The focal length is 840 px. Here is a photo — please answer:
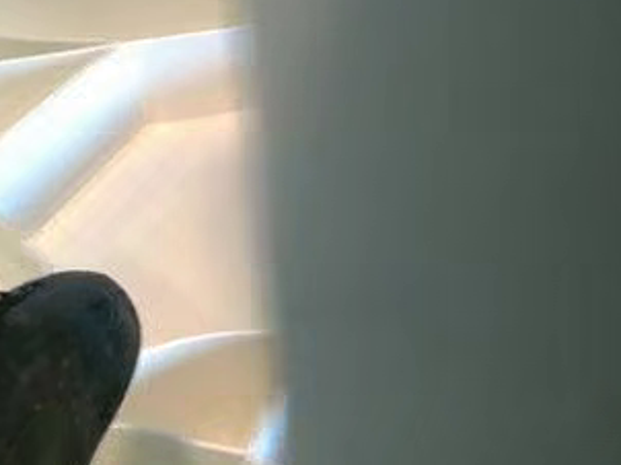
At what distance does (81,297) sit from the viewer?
3.48 inches

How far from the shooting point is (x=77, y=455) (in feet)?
0.26

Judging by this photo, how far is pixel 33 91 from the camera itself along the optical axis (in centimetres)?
24.9

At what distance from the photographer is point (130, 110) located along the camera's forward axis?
25.6 centimetres

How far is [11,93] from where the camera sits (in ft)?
0.82

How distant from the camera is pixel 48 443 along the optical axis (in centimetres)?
7.3

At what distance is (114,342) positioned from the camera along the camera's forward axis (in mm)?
91

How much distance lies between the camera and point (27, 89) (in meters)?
0.25

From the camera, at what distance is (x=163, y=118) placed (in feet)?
0.86
